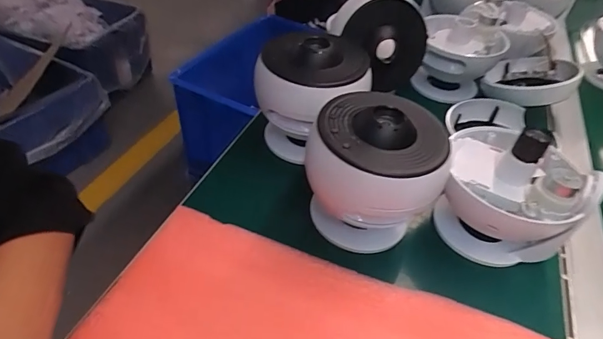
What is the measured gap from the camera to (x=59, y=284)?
0.280 meters

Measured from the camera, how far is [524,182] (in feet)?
1.100

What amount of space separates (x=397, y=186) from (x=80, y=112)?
130.7 centimetres

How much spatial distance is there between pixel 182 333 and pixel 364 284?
0.467 feet

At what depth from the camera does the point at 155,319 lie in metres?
0.279

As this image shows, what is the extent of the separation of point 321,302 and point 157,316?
122mm

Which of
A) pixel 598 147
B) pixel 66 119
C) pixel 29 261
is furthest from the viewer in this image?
pixel 66 119

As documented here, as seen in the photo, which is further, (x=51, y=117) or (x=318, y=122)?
(x=51, y=117)

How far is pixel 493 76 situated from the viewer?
22.60 inches

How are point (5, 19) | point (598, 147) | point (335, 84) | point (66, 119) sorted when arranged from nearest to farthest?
1. point (335, 84)
2. point (598, 147)
3. point (66, 119)
4. point (5, 19)

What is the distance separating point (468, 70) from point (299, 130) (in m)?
0.258

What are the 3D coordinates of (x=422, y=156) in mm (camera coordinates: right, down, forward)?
(89, -10, 293)

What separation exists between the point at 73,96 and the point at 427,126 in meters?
1.313

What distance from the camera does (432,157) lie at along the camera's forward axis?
0.957 ft

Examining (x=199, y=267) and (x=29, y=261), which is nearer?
(x=29, y=261)

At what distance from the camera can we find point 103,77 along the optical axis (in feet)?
4.479

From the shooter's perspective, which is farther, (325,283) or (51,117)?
(51,117)

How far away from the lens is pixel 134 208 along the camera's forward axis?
1611 mm

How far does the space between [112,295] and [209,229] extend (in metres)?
0.091

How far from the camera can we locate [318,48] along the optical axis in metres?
0.374

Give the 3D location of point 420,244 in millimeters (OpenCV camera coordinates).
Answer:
(119, 75, 393)

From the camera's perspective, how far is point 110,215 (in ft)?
5.301

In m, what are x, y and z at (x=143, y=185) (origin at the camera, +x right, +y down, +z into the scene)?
(-0.637, 0.066, 1.591)
